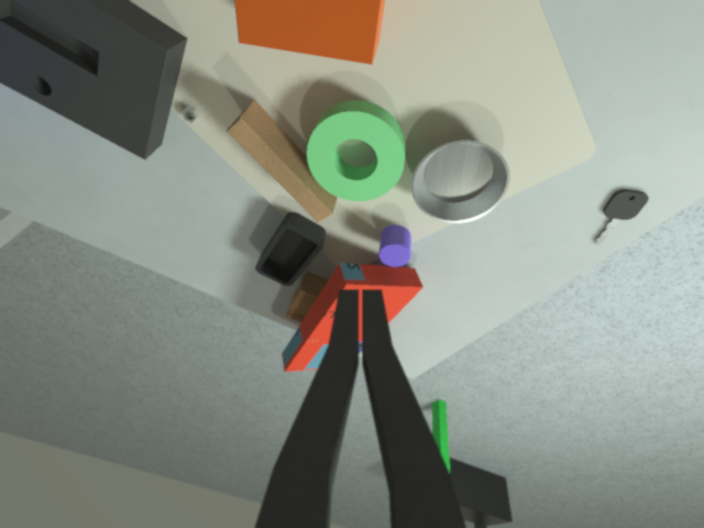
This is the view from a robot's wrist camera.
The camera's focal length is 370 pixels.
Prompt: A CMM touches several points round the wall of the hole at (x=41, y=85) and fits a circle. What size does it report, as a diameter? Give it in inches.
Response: 0.5 inches.

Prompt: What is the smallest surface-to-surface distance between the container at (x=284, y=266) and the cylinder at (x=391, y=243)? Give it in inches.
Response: 1.9 inches.

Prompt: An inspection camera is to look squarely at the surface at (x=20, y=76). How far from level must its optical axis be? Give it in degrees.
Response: 90 deg.

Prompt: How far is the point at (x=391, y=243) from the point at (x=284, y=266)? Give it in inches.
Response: 4.8 inches.

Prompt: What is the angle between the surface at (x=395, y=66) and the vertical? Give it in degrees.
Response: 90 deg.

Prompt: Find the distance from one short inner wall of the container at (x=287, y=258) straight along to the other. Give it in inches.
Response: 2.6 inches.

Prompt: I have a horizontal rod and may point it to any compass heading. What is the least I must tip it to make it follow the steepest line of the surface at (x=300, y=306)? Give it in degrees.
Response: 1 deg.

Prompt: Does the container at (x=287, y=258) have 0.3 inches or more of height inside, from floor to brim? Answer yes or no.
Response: Yes.

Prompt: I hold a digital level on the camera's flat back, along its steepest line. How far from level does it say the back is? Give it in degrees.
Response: 45 deg.

